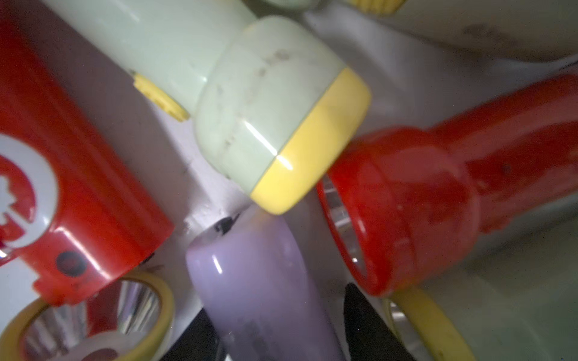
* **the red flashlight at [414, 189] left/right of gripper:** right
